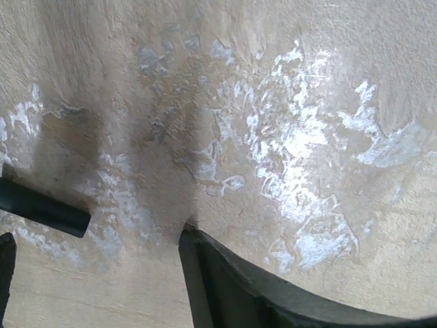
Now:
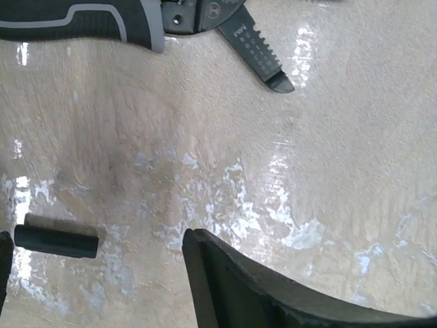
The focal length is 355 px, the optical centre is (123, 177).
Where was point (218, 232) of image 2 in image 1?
[265, 153]
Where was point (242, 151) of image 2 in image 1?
[303, 27]
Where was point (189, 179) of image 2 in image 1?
[221, 80]
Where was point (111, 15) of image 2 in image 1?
out of view
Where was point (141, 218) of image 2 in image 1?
[156, 143]
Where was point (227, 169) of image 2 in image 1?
[279, 59]
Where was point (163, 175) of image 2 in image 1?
[182, 78]
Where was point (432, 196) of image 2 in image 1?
out of view
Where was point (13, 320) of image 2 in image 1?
[19, 273]
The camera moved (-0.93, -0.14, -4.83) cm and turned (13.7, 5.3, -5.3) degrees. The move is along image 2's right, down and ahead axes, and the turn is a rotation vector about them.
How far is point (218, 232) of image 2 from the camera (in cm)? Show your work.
Same point in image 1: (265, 153)
Lens distortion: small
Corrected for the turn = (265, 153) rotated by (-13.7, -5.3, 5.3) degrees = (228, 250)
Parallax in y = 250 - 232 = 18 px
Pixels from centre = 250 - 177 = 73 px
Depth = (focal length * move down - pixels from centre * move ahead) / parallax = (355 * (-0.14) - 73 * (-4.83)) / 18 = (-49.7 - (-352.59)) / 18 = 302.89 / 18 = 16.8 cm
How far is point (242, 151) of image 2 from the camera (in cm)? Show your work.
Same point in image 1: (303, 27)
Lens distortion: small
Corrected for the turn = (303, 27) rotated by (-13.7, -5.3, 5.3) degrees = (262, 137)
Parallax in x = 262 - 242 = 20 px
Pixels from centre = 262 - 123 = 139 px
Depth = (focal length * move right - pixels from centre * move ahead) / parallax = (355 * (-0.93) - 139 * (-4.83)) / 20 = (-330.15 - (-671.37)) / 20 = 341.22 / 20 = 17.1 cm
